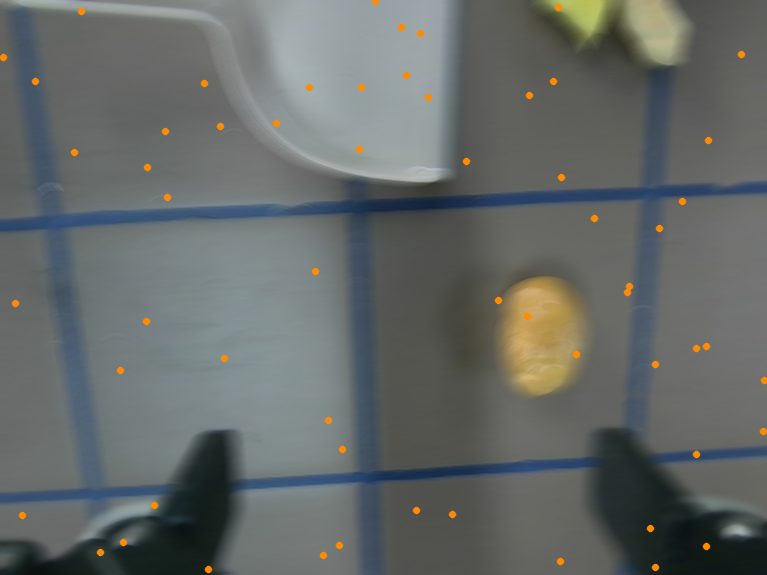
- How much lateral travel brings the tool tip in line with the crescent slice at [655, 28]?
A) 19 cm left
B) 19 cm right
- B)
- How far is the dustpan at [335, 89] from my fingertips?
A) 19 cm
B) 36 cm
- B)
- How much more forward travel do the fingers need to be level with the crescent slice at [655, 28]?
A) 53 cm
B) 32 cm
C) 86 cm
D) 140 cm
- B)
